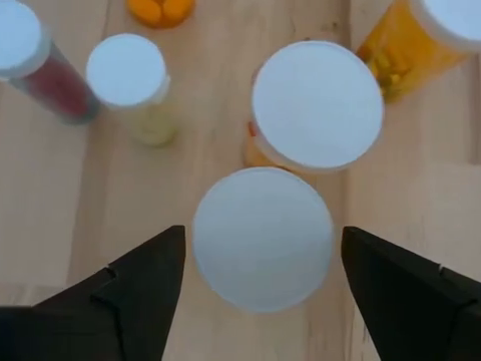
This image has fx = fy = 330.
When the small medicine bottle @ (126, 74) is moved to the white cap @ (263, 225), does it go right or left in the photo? Right
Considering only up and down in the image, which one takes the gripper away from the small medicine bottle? Down
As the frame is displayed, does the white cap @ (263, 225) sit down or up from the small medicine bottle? Down
